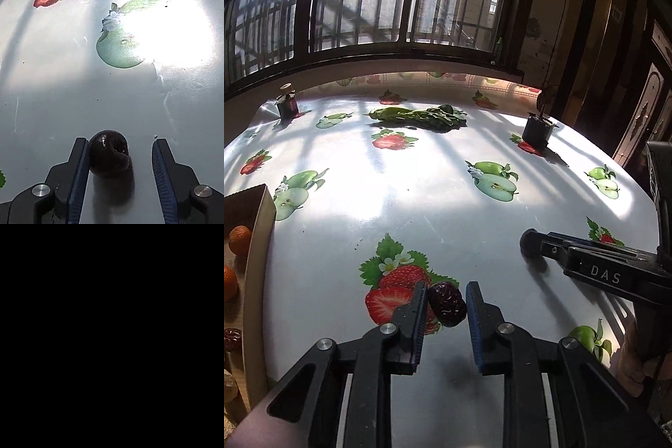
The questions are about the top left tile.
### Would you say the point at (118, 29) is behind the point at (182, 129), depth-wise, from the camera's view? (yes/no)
yes

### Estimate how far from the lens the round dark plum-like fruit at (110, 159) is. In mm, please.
120 millimetres

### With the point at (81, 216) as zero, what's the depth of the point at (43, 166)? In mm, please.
28 millimetres

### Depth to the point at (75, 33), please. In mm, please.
218 millimetres

